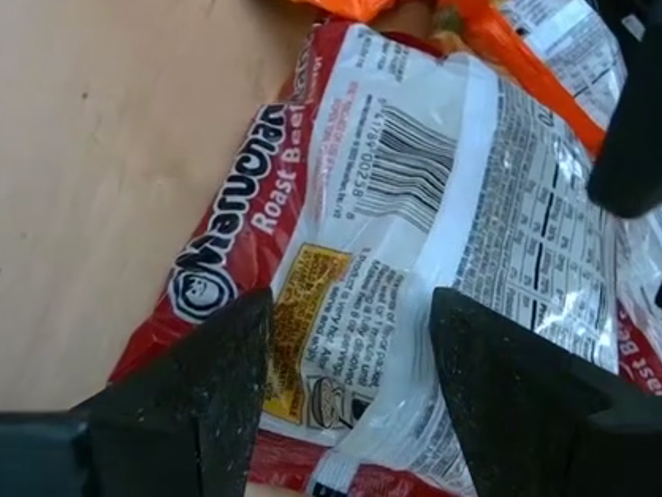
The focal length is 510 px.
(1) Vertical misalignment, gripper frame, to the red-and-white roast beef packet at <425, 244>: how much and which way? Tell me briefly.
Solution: A correction of 10 millimetres up.
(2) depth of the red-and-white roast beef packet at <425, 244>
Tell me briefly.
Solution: 117 millimetres from the camera.
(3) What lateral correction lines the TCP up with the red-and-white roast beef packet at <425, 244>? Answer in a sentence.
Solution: That's 18 millimetres to the right.
